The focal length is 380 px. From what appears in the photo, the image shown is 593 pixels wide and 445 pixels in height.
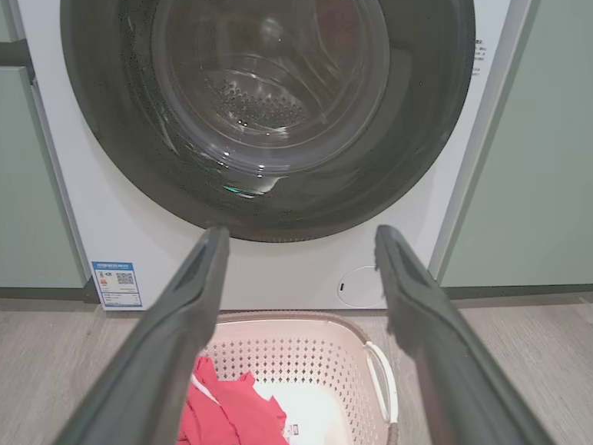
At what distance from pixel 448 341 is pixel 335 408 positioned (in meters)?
0.611

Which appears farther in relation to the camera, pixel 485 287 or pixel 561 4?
pixel 485 287

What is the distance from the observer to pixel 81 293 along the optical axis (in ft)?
2.387

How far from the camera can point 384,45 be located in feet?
1.535

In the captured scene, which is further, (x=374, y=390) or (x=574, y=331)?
(x=574, y=331)

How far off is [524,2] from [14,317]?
1.007m

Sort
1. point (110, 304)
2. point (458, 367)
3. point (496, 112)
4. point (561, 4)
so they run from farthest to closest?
point (110, 304) > point (496, 112) > point (561, 4) > point (458, 367)

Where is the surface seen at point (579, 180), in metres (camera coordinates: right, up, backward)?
(0.487, 0.071, -0.619)

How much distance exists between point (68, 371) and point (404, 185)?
0.632m

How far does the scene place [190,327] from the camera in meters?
0.080

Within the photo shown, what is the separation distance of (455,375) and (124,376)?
0.181 feet

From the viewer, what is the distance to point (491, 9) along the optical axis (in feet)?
1.464

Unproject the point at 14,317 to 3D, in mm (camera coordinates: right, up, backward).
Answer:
(-546, -183, -755)

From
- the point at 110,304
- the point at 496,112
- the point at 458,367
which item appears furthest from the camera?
the point at 110,304

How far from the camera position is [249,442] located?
1.545ft

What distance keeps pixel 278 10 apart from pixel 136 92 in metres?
0.208

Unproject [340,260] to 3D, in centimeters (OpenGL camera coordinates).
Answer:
(7.9, -6.7, -68.6)

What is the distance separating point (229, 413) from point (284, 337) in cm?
14.4

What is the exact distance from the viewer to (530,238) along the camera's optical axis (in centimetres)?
69.1

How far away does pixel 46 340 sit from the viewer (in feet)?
2.342

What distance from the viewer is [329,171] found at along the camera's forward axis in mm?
536

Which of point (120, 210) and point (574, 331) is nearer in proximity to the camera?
point (120, 210)

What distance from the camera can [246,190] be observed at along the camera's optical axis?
54.9 cm
